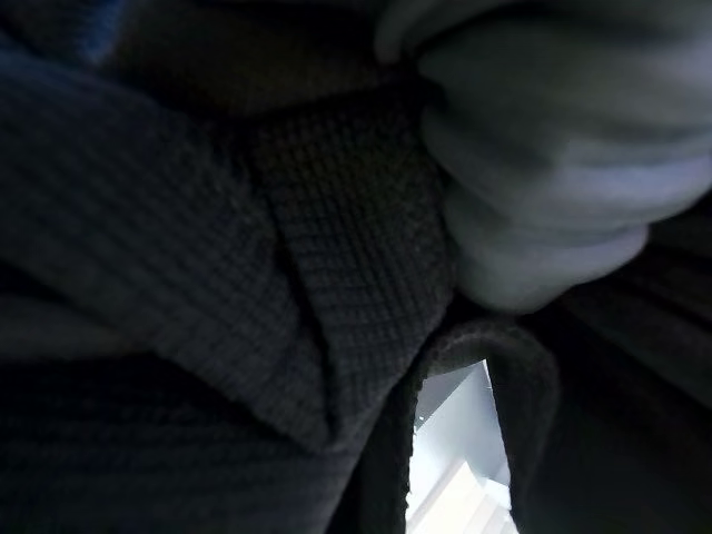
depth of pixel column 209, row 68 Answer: about 5.6 centimetres
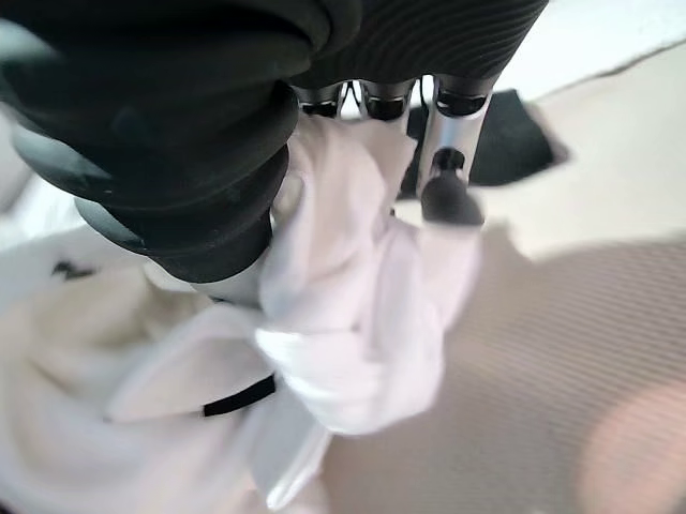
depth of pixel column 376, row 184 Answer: about 9.4 centimetres
